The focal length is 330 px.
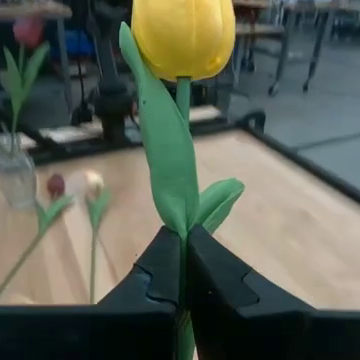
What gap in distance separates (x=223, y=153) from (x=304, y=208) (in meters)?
0.25

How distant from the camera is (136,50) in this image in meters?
0.11

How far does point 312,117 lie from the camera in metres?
3.40

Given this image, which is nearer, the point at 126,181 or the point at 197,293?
the point at 197,293

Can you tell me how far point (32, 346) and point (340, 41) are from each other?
297.30 inches

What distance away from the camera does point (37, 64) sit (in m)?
0.47

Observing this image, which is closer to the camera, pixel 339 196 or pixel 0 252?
pixel 0 252

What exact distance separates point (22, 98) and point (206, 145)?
19.01 inches

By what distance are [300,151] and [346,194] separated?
2.17m

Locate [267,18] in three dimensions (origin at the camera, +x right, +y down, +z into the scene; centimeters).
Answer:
(97.5, -181.5, 370.5)

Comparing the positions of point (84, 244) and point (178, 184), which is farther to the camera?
point (84, 244)

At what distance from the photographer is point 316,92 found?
13.467 ft

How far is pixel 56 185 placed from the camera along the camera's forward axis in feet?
2.00

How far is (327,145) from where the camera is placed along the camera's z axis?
9.375ft

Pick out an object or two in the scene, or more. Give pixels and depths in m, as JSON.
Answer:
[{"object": "yellow tulip", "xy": [182, 36], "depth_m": 0.100}]

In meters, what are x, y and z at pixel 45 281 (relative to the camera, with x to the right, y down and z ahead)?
(-0.194, 0.146, 0.449)

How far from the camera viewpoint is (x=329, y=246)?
0.56 m

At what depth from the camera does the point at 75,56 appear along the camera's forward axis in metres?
3.93
